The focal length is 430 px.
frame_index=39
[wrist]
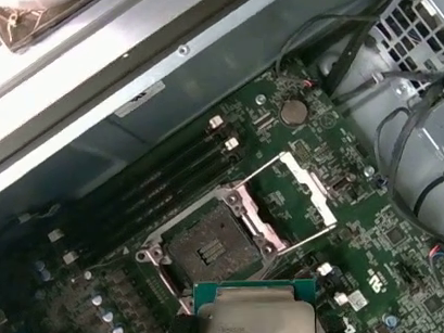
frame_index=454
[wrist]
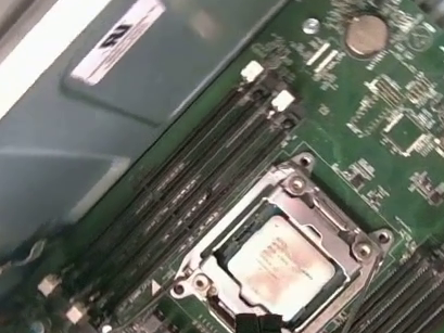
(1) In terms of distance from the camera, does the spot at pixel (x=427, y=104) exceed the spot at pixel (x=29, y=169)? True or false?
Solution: True.
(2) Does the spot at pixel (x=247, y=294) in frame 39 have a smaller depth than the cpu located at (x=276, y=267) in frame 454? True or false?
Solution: True.
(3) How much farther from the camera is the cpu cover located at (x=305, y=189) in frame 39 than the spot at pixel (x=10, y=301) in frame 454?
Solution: 9.6 cm.
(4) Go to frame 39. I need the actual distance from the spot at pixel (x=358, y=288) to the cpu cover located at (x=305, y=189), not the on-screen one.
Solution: 8.5 cm.
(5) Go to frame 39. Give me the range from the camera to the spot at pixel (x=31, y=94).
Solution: 37.4 cm.
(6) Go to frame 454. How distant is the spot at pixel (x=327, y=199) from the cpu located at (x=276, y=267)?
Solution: 4.3 cm.
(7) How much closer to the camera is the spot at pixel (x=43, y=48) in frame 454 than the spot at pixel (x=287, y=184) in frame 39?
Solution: 25.5 cm.
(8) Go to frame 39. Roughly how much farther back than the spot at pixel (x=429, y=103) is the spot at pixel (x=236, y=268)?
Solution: 6.3 cm.
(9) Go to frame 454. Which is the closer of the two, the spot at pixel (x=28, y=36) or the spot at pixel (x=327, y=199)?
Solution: The spot at pixel (x=28, y=36).
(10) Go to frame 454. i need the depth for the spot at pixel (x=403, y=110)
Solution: 21.6 cm.
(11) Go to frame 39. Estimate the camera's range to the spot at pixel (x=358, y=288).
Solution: 32.5 cm.
